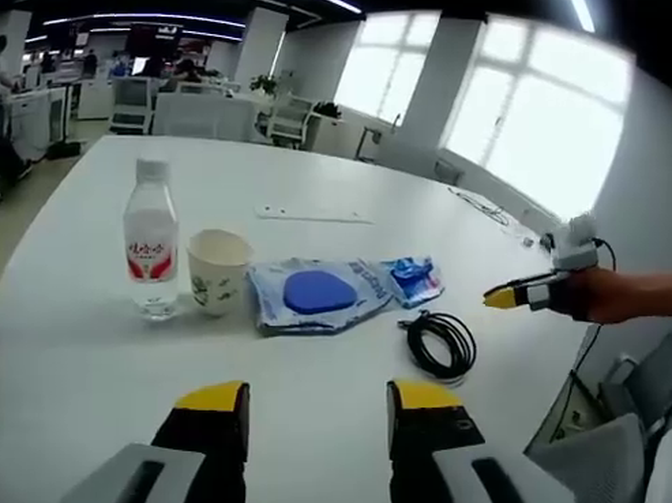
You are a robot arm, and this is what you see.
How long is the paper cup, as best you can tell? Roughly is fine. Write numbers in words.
Ninety-seven millimetres
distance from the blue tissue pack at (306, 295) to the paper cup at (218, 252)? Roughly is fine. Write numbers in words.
One hundred thirty-one millimetres
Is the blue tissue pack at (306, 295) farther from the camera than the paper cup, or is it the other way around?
The blue tissue pack
